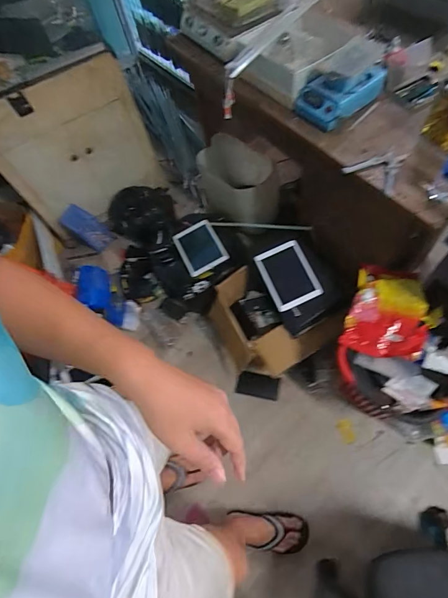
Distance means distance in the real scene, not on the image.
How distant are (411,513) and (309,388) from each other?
483 millimetres

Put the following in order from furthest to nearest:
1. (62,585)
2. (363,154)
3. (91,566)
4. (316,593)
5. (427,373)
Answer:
(316,593)
(427,373)
(363,154)
(91,566)
(62,585)

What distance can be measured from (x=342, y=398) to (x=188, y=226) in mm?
924

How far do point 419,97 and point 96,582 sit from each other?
49.09 inches

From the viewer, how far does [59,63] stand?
1239 millimetres

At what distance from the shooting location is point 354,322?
3.610 feet

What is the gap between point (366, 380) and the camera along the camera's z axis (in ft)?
3.499

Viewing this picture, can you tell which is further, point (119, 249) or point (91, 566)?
point (119, 249)

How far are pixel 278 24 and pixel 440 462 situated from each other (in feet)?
4.929

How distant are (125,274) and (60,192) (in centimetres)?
44.4

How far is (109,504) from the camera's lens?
0.409 meters

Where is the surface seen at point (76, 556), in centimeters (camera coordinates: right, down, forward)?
(-12.2, 21.4, 34.2)

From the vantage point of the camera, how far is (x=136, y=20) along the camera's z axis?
2.069 metres

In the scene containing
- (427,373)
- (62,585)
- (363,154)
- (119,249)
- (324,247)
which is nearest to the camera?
(62,585)

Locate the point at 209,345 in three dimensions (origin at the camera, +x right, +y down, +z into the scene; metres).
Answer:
(-0.056, 0.180, 1.521)

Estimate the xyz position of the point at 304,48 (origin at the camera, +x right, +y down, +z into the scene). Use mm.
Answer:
(253, -784, 1038)

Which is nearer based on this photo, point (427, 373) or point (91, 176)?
point (427, 373)

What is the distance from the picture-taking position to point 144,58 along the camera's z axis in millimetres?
2255

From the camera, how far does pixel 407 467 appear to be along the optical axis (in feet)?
4.093

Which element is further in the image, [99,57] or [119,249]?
[119,249]

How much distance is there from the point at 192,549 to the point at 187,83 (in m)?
2.212

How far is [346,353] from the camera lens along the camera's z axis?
1.087 meters

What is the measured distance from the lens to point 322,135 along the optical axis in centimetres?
97.8
